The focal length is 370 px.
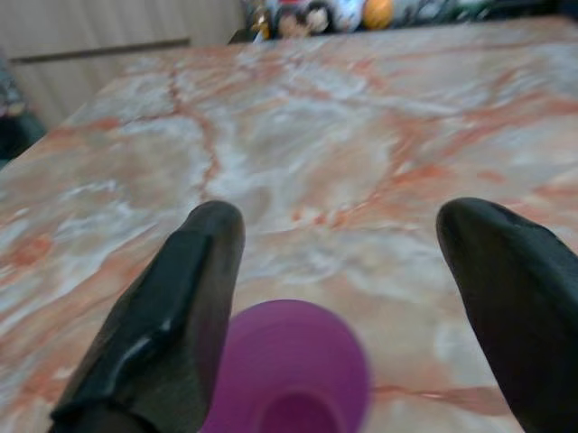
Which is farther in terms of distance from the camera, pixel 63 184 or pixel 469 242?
pixel 63 184

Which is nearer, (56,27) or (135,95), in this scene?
(135,95)

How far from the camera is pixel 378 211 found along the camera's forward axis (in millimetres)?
329

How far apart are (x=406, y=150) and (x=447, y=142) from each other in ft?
0.150

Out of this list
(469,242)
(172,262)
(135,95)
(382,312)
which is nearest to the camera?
(172,262)

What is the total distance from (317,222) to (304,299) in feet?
0.276

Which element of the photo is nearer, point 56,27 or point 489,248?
point 489,248

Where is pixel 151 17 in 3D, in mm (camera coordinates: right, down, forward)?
(-329, -480, 873)

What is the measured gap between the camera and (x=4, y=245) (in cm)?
36.0

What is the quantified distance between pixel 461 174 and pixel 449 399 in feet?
0.725

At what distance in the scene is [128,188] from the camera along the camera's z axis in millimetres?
409

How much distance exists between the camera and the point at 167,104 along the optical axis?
0.585m

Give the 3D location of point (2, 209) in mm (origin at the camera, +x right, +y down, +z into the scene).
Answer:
(-321, -7, 409)

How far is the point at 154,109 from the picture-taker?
57.5 centimetres

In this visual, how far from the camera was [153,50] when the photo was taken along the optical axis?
92.7 cm

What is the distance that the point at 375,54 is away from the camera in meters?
0.643

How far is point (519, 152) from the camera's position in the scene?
0.369m

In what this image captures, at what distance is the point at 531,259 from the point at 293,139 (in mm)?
396

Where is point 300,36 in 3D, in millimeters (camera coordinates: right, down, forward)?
(44, -613, 1237)

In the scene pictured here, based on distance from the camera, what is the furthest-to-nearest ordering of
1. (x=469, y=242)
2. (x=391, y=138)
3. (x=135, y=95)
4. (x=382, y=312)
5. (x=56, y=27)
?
(x=56, y=27) → (x=135, y=95) → (x=391, y=138) → (x=382, y=312) → (x=469, y=242)

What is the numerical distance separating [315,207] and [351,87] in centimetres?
28.3

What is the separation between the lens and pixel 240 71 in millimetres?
662

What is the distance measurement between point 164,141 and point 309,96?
217 millimetres
